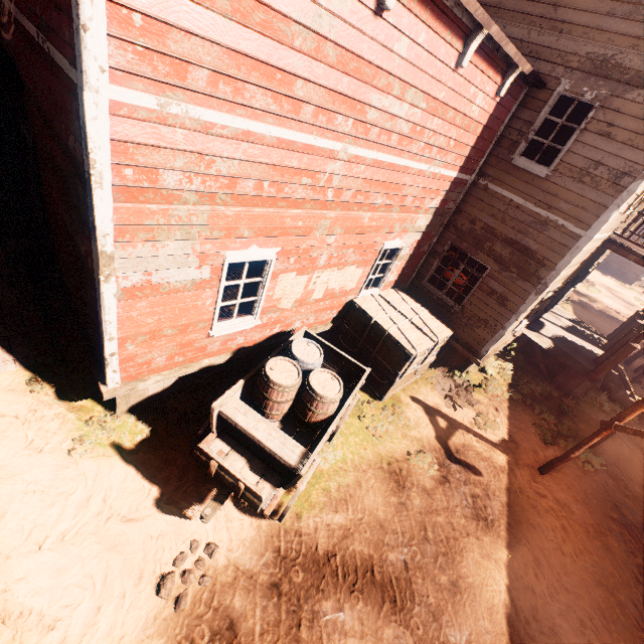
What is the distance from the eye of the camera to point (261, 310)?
20.1 ft

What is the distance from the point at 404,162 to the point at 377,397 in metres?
5.36

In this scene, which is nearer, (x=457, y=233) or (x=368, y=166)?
(x=368, y=166)

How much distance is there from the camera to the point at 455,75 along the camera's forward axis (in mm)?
5348

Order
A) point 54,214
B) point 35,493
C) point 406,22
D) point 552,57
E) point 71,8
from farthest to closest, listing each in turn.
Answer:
point 552,57 > point 54,214 > point 35,493 > point 406,22 > point 71,8

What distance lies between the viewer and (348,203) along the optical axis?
5.75 m

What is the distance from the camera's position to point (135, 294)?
421 centimetres

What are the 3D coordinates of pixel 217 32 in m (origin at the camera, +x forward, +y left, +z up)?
(2.99, 0.97, 2.68)

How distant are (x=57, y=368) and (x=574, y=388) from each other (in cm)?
1484

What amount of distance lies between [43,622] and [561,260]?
1076 cm

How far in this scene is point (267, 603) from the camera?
4496mm

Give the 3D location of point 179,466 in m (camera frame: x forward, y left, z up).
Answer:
(5.45, 2.41, -2.44)

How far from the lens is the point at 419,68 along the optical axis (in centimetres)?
477

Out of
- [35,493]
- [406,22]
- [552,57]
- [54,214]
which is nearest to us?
[406,22]

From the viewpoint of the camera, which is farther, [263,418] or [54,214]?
[54,214]

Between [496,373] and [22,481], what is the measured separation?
12.2 m

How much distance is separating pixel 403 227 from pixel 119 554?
774 cm

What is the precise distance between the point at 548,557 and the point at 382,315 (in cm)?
596

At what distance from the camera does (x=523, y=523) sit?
6.90 meters

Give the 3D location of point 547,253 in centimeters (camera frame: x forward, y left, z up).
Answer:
(770, -540, 165)

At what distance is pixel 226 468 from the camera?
4.15 m

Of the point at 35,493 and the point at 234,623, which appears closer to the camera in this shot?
the point at 234,623

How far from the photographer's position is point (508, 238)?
8234mm
